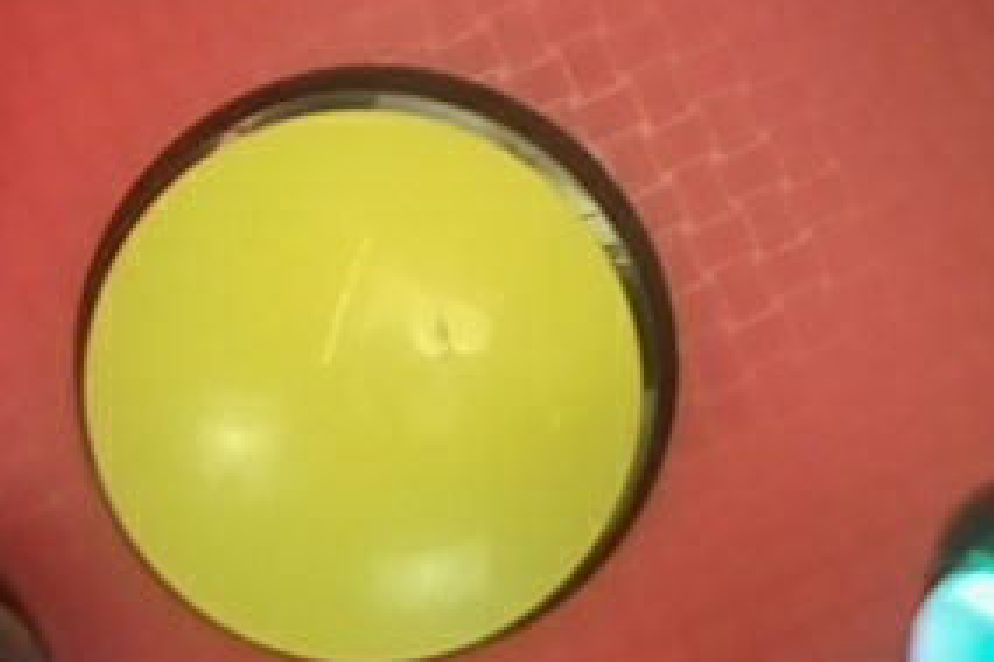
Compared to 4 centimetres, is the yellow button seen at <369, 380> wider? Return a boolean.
True

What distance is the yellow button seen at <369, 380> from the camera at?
0.139 metres, roughly.

